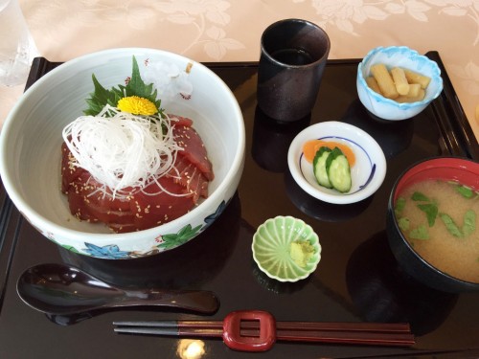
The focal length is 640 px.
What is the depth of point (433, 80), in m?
0.606
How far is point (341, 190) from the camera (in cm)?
55.2
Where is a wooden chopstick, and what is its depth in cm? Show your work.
Location: (283, 329)
Edges: (116, 324), (412, 335)
Apparent size = √((412 − 116)² + (335 − 324)²) = 296 px
Actual size ≈ 22.1 cm
Depth = focal length × actual size / apparent size = 640 × 22.1 / 296 = 47.8 cm
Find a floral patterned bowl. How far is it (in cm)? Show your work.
Location: (397, 61)
Edges: (357, 91), (440, 72)
Apparent size = √((440 − 357)² + (91 − 72)²) = 85 px
Actual size ≈ 8.0 cm
Depth = focal length × actual size / apparent size = 640 × 8.0 / 85 = 60.2 cm
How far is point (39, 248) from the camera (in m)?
0.520
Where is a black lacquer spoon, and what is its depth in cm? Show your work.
Location: (99, 294)
Edges: (16, 286), (217, 303)
Apparent size = √((217 − 16)² + (303 − 286)²) = 202 px
Actual size ≈ 15.4 cm
Depth = focal length × actual size / apparent size = 640 × 15.4 / 202 = 48.8 cm
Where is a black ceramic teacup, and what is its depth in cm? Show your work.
Location: (291, 68)
Edges: (281, 120), (300, 19)
Apparent size = √((300 − 281)² + (120 − 19)²) = 103 px
Actual size ≈ 9.4 cm
Depth = focal length × actual size / apparent size = 640 × 9.4 / 103 = 58.4 cm
